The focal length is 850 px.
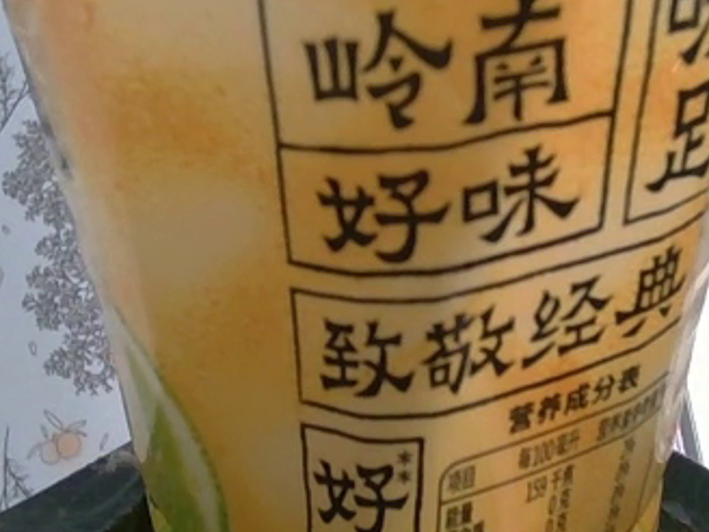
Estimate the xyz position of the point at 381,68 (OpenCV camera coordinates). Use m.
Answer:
(0.002, -0.012, 0.051)

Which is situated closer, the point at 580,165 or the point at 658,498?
the point at 580,165

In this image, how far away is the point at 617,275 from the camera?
0.204 ft

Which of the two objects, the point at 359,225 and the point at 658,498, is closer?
the point at 359,225

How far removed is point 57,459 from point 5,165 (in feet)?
0.402

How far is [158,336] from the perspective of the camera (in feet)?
0.221

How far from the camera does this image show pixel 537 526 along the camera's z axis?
71 mm

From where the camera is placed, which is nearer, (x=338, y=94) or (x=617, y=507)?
(x=338, y=94)

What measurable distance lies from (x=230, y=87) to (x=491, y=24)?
0.054 ft

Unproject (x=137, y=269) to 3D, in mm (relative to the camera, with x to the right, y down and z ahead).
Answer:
(-16, 0, 65)

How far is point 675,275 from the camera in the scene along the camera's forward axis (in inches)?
2.60

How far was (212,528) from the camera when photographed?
75mm

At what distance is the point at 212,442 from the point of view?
0.070 m

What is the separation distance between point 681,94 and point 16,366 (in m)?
0.328

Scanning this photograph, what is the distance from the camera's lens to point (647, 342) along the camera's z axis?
0.068 m

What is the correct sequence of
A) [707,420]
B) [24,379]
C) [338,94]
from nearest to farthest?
1. [338,94]
2. [707,420]
3. [24,379]

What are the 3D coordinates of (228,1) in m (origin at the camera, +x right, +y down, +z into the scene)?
(-0.007, -0.015, 0.050)

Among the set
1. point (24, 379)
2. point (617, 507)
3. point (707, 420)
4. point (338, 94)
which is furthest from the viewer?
point (24, 379)

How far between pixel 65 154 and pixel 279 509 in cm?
3.3

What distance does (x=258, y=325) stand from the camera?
0.201 ft

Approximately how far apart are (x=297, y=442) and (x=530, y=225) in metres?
0.025

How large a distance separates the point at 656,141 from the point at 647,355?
0.78 inches

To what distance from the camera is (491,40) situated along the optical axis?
50 mm
